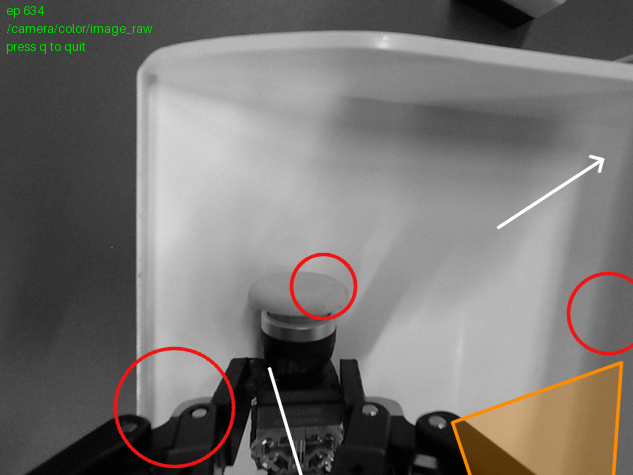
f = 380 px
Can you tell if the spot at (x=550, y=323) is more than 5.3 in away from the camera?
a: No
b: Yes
b: Yes
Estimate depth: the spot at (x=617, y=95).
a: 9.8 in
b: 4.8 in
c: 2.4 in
b: 4.8 in
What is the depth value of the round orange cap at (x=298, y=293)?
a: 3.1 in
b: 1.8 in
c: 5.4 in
c: 5.4 in
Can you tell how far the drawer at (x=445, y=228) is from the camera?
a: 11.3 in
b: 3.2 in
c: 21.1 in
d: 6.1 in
d: 6.1 in
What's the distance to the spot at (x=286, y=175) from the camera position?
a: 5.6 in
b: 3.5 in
a: 5.6 in
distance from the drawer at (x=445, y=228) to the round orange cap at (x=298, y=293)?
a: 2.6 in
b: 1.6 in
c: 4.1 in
a: 2.6 in
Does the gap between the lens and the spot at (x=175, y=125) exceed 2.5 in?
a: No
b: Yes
b: Yes
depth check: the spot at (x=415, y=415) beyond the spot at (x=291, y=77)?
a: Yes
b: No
a: Yes
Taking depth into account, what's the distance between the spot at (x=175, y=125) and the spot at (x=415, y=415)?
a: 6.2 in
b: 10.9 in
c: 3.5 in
a: 6.2 in
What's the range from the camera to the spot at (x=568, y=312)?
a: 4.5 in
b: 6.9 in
b: 6.9 in
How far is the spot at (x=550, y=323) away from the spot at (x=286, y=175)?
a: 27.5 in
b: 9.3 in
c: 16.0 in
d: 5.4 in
d: 5.4 in
